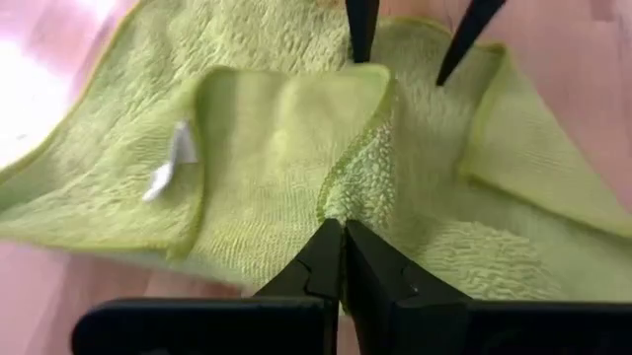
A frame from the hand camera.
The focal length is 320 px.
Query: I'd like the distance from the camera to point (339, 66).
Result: 0.170 meters
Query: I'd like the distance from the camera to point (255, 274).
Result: 0.130 meters
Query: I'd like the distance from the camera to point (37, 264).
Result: 0.148 meters
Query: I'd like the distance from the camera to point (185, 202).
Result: 0.147 meters
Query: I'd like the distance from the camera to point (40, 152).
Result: 0.158 meters
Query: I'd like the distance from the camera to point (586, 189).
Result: 0.144 meters
